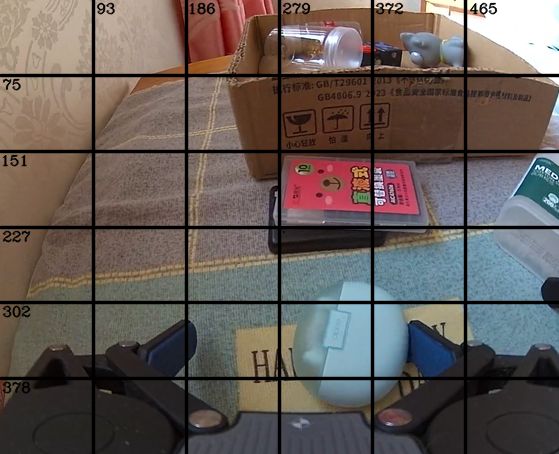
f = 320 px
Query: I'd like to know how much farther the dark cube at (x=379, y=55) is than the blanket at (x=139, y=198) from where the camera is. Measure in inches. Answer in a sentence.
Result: It's 2 inches deeper.
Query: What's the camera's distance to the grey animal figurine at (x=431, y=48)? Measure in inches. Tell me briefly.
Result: Maybe 11 inches.
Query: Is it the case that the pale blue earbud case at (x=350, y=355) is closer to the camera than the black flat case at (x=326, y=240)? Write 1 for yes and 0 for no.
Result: 1
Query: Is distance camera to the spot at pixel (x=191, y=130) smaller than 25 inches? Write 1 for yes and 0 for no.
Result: 1
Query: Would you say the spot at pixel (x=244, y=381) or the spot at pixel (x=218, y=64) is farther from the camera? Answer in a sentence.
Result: The farther one is the spot at pixel (x=218, y=64).
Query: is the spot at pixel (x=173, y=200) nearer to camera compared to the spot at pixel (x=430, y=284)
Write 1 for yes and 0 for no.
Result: 0
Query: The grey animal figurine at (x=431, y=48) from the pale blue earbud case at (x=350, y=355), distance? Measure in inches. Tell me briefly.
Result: Best guess: 13 inches.
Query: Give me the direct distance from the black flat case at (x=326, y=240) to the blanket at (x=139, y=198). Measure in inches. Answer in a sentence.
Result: My estimate is 6 inches.
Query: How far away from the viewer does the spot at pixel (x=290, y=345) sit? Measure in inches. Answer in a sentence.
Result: It's roughly 6 inches from the lens.
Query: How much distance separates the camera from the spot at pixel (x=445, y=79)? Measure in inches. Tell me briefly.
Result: 7 inches or so.
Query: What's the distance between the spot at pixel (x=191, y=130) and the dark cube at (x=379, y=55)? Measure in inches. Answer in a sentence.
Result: It's about 8 inches.
